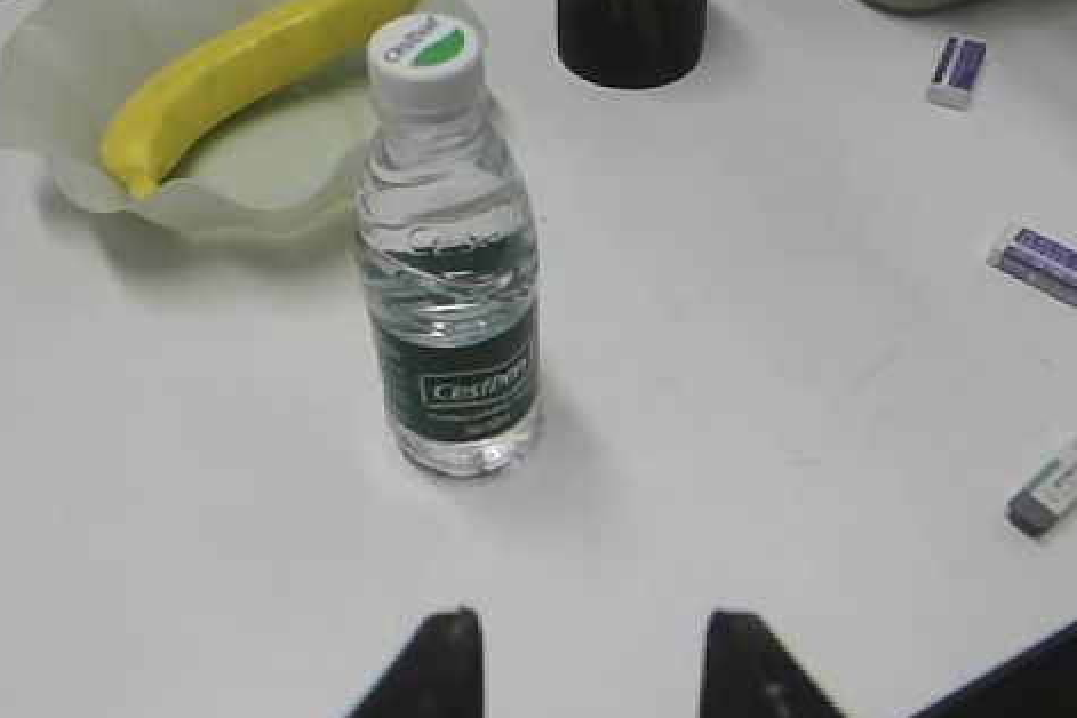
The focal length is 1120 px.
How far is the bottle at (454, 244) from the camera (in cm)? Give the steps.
Physical size ~ 5.4 cm
Opposite edges: (357, 247), (535, 243)
Size in the image = sqrt((535 - 357)**2 + (247 - 243)**2) = 178 px
Depth = focal length * physical size / size in the image = 1120 * 5.4 / 178 = 34.0 cm
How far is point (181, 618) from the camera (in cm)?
38.1
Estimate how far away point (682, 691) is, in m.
0.364
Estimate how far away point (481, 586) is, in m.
0.389
